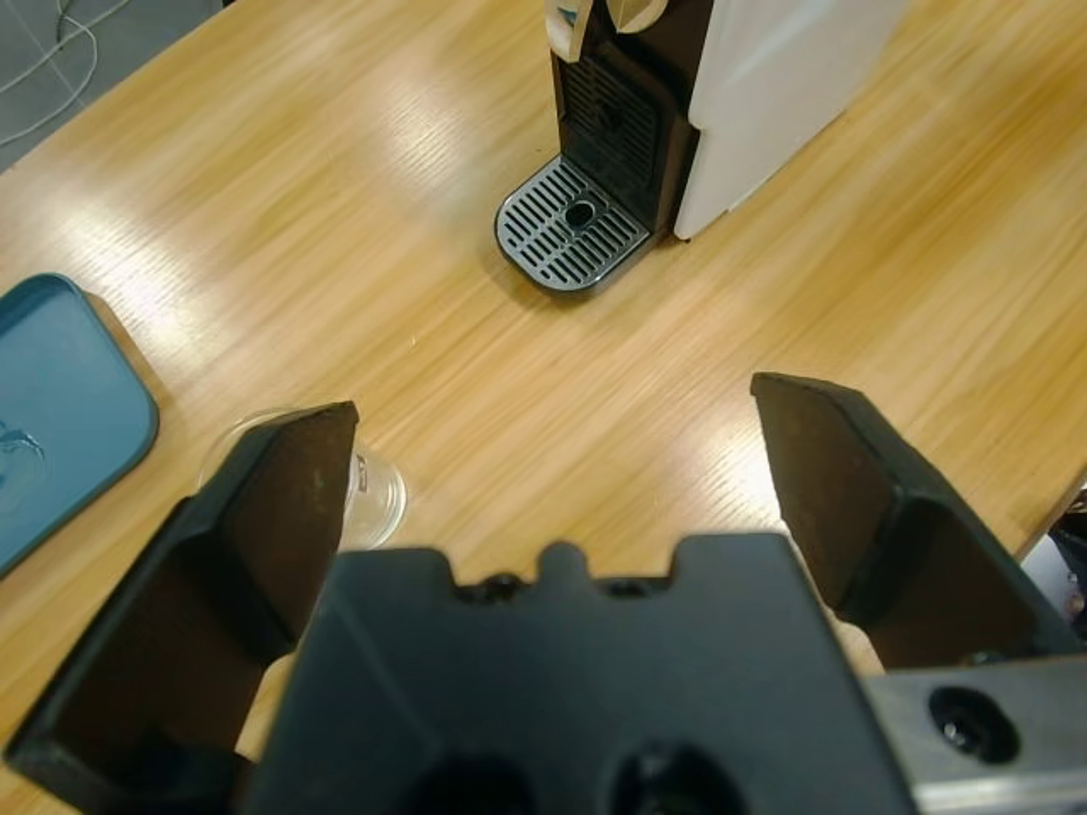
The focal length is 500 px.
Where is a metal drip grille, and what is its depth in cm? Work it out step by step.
Position in the image: (564, 230)
Opposite edges: (521, 187), (607, 272)
Span in the image = √((607 − 521)² + (272 − 187)²) = 121 px
Physical span ≈ 8.0 cm
Distance = focal length × physical span ÷ span in the image = 500 × 8.0 ÷ 121 = 33.1 cm
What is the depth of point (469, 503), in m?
0.308
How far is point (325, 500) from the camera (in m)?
0.103
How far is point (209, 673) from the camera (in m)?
0.073
